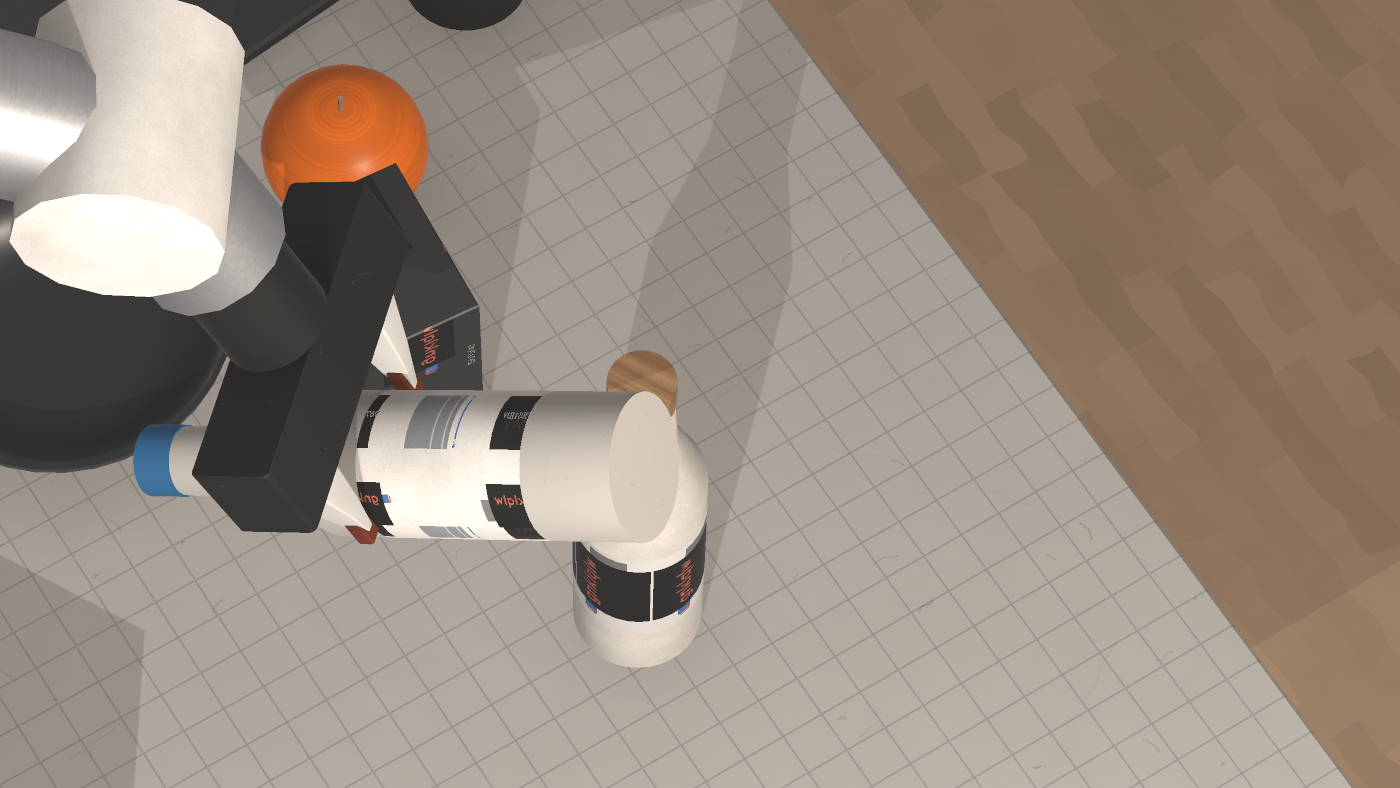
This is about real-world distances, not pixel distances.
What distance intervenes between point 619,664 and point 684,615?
0.049m

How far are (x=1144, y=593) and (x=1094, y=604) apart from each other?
0.024 metres

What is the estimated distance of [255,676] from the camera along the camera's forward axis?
2.324 meters

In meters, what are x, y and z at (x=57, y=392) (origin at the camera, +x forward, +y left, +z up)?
(2.383, 0.303, 0.001)

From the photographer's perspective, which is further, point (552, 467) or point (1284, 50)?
point (1284, 50)

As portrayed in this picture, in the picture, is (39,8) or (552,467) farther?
(39,8)

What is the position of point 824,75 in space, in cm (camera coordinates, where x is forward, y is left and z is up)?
(247.6, -6.1, 15.6)

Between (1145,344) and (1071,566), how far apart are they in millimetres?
782

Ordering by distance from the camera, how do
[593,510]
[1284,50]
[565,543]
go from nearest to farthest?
[593,510], [565,543], [1284,50]

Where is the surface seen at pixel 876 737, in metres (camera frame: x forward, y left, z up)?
(2.316, -0.081, -0.157)

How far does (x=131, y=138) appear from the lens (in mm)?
1834

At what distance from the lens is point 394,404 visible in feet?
6.658

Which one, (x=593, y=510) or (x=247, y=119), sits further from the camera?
(x=247, y=119)

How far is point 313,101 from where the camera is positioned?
2.380 m

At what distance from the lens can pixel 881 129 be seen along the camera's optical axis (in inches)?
125.58

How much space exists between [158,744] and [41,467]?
0.456 feet

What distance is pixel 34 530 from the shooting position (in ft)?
7.727

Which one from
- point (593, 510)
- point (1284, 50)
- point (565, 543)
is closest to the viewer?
point (593, 510)

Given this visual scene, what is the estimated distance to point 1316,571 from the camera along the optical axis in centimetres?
305.6

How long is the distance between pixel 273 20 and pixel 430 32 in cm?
7.7

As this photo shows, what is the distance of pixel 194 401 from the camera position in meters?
2.341

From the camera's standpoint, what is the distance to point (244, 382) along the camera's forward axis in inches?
77.31

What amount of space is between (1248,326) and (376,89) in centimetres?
89.9
